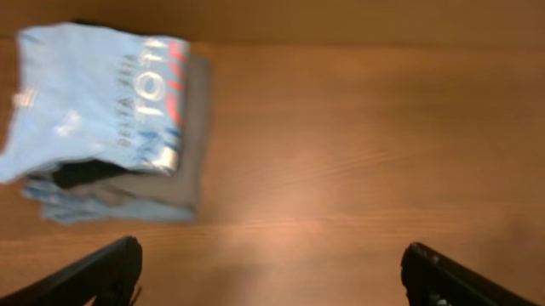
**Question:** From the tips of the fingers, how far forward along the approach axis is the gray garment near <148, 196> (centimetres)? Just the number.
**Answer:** 27.7

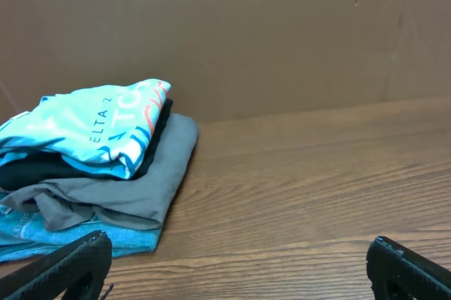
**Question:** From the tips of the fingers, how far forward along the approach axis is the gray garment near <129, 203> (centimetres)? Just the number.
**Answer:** 18.0

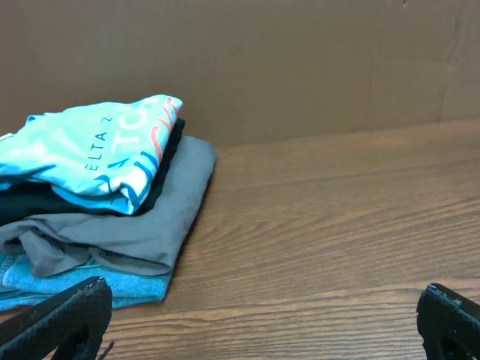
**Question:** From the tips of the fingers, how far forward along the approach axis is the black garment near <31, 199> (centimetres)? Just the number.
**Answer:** 20.7

